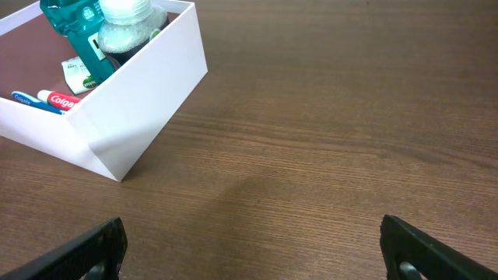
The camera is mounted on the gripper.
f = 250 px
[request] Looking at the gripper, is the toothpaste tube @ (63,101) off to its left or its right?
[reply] left
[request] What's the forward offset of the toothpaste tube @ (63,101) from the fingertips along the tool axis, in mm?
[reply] approx. 214 mm
